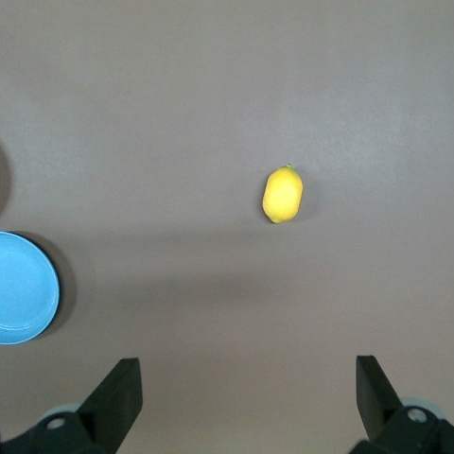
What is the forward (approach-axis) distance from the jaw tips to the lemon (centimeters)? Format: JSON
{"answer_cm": 40.2}
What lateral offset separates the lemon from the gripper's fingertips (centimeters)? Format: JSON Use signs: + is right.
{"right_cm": 3.2}
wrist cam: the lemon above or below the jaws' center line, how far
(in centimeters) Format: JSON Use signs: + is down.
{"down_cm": -8.0}
